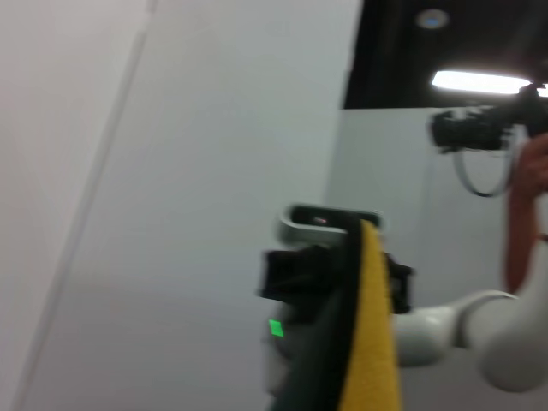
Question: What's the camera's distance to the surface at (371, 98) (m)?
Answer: 4.070m.

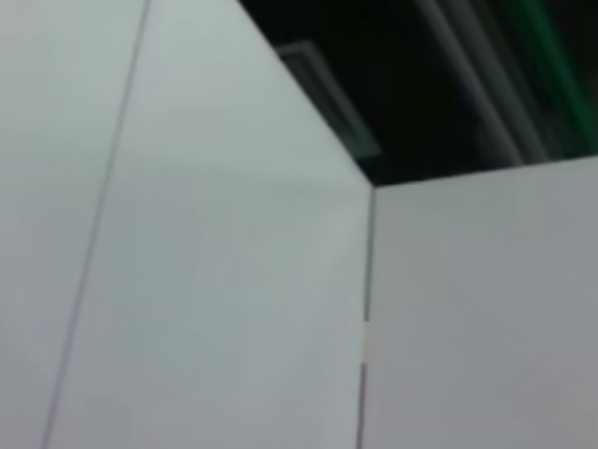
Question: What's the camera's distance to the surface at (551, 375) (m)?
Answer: 1.014m.

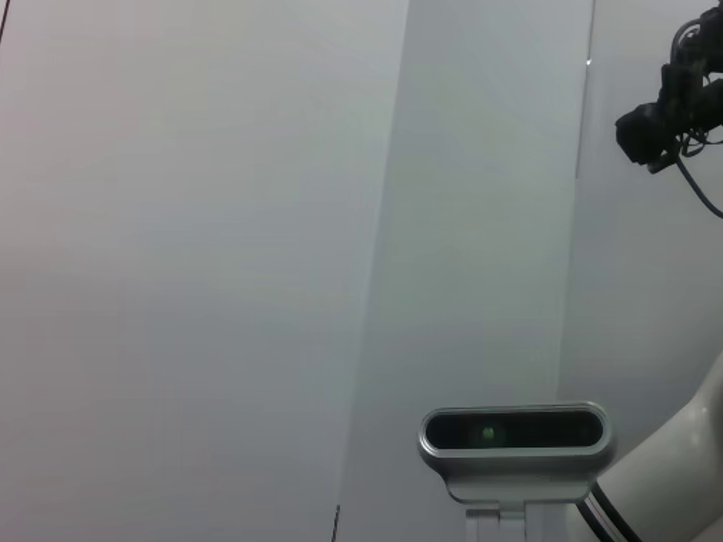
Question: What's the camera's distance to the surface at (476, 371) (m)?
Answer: 1.305m.

